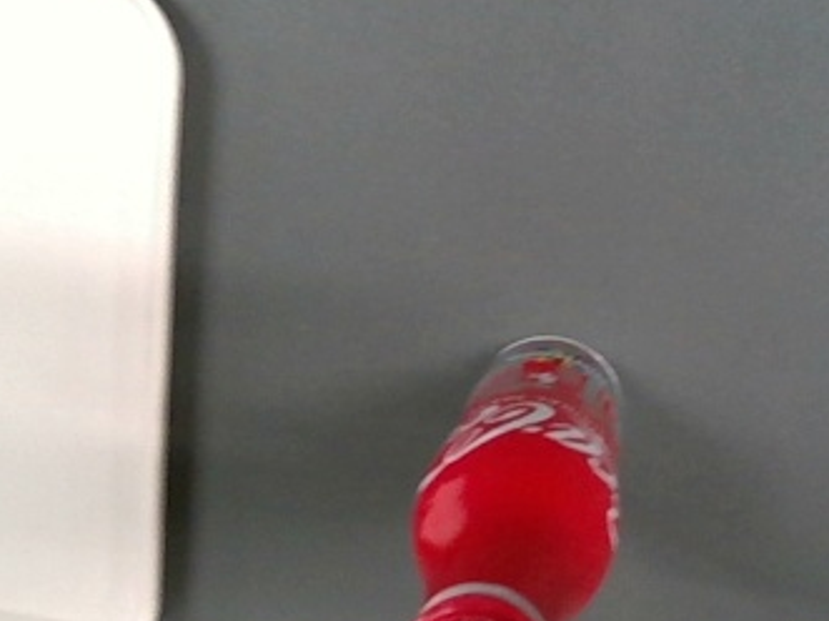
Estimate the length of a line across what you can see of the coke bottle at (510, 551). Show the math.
Physical size: about 4.6 cm
Opposite edges: (413, 540), (610, 563)
Size in pixels = sqrt((610 - 413)^2 + (563 - 540)^2) = 198 px
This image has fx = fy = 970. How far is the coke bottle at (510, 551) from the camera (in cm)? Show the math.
Distance = focal length * physical size / size in pixels = 970 * 4.6 / 198 = 22.5 cm
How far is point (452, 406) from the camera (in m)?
0.353
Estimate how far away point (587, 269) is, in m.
0.337
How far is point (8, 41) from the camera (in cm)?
32.5
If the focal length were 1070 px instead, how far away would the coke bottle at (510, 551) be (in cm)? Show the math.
Distance = focal length * physical size / size in pixels = 1070 * 4.6 / 198 = 24.9 cm
